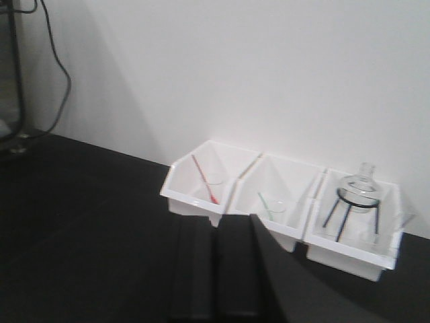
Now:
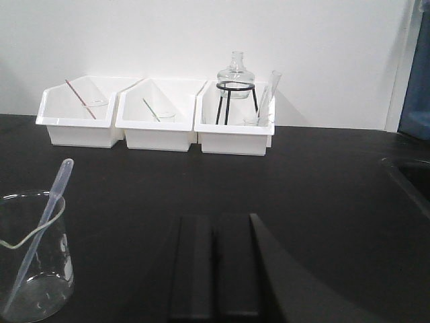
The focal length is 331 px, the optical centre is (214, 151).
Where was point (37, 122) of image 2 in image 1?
[161, 193]
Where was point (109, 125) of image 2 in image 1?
[222, 212]
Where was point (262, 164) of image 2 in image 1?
[373, 296]
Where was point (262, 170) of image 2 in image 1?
[372, 307]
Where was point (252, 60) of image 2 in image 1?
[380, 159]
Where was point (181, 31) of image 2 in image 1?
[308, 119]
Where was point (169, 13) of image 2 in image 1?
[299, 100]
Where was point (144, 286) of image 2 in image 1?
on the gripper
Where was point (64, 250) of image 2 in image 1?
out of view
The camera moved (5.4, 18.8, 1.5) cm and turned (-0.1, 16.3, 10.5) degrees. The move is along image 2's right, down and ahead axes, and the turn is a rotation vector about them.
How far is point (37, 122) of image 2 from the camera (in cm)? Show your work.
Match in image 1: (161, 193)
Lens distortion: small
Without the rotation = (161, 193) rotated by (0.1, -16.3, -10.5) degrees = (67, 215)
Shift in y = 215 - 122 = 93 px
Pixels from centre = 215 - 151 = 64 px
Depth = (focal length * move down - pixels from centre * move ahead) / shift = (331 * 18.8 - 64 * 1.5) / 93 = (6222.8 - 96) / 93 = 6126.8 / 93 = 65.9 cm
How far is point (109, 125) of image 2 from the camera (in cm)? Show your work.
Match in image 1: (222, 212)
Lens distortion: small
Without the rotation = (222, 212) rotated by (0.1, -16.3, -10.5) degrees = (138, 219)
Shift in y = 219 - 125 = 94 px
Pixels from centre = 219 - 151 = 68 px
Depth = (focal length * move down - pixels from centre * move ahead) / shift = (331 * 18.8 - 68 * 1.5) / 94 = (6222.8 - 102) / 94 = 6120.8 / 94 = 65.1 cm
